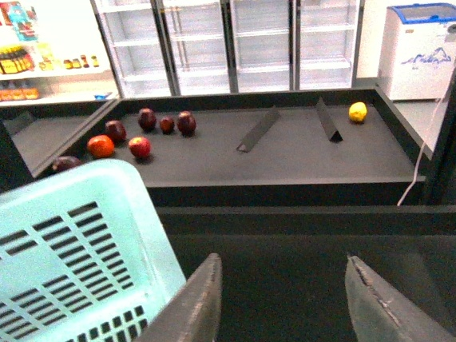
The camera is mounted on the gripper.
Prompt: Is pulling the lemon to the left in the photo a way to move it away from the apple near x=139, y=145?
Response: No

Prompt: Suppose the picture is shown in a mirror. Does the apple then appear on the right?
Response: Yes

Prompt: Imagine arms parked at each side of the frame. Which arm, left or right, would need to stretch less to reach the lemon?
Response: Right

